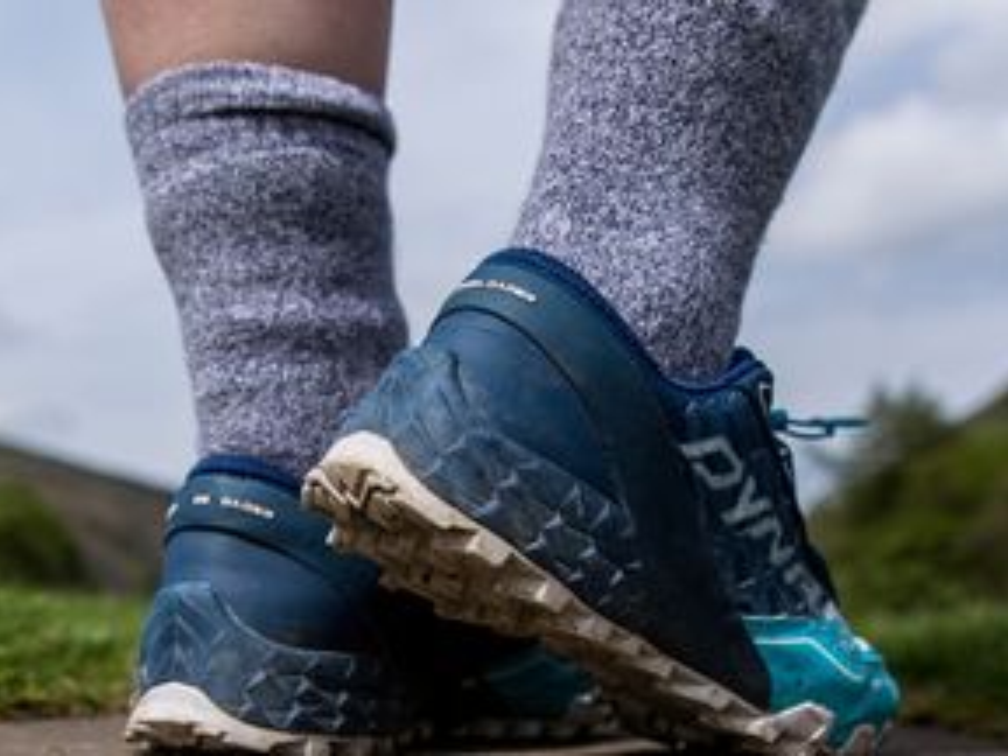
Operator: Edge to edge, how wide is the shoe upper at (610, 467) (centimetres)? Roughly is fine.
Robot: 9
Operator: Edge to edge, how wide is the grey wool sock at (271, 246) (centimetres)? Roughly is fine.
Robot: 8
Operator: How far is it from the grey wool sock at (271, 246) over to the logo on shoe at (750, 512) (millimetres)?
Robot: 195
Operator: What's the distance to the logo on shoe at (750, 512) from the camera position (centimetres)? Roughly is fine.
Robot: 95
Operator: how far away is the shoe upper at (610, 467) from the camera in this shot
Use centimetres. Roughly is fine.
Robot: 90
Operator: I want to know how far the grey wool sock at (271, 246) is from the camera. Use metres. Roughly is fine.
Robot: 1.00
